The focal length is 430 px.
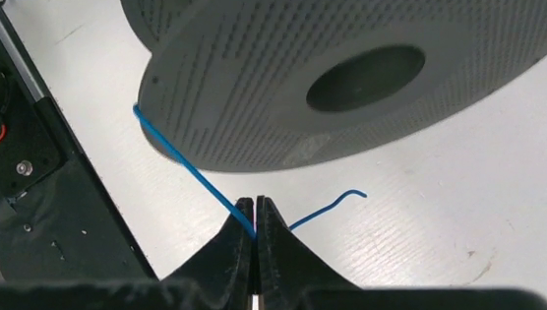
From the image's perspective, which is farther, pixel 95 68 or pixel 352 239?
pixel 95 68

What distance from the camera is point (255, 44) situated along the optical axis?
12.2cm

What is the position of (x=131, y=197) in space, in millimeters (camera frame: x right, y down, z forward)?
(-127, 38, 374)

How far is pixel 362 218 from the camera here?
344 mm

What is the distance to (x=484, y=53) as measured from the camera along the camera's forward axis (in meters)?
0.155

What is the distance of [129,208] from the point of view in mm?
374

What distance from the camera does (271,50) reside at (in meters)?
0.125

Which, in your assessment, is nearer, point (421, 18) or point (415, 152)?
point (421, 18)

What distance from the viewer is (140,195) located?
373mm

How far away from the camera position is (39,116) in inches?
15.14

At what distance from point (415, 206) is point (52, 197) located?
0.320m

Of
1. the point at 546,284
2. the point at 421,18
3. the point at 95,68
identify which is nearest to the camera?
the point at 421,18

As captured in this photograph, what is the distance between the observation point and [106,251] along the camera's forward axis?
37.7cm

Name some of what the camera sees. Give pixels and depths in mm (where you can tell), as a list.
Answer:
- blue cable (183, 160)
- dark grey spool (393, 31): 129 mm

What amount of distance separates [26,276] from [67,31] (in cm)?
23.1

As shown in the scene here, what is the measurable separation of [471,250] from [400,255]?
5.3 centimetres

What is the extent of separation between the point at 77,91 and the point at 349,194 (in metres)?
0.261

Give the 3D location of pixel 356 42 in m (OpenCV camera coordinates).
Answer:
(0.025, -0.034, 0.130)
